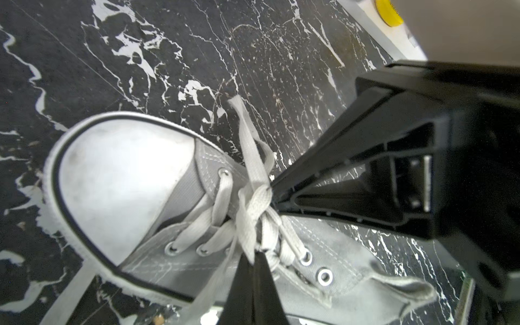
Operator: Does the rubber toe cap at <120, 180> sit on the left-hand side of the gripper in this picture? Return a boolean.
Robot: true
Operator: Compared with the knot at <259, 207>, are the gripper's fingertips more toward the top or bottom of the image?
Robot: The gripper's fingertips are closer to the bottom edge than the knot at <259, 207>.
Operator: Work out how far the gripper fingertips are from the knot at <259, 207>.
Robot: Looks like 2.6 centimeters.
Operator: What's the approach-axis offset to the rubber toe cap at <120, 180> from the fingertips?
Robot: About 2.4 centimeters.
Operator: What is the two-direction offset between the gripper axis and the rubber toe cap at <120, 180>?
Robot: You'd move 7.5 centimeters left and 3.1 centimeters up.
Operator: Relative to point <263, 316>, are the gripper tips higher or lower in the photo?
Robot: The gripper tips are higher in the photo.
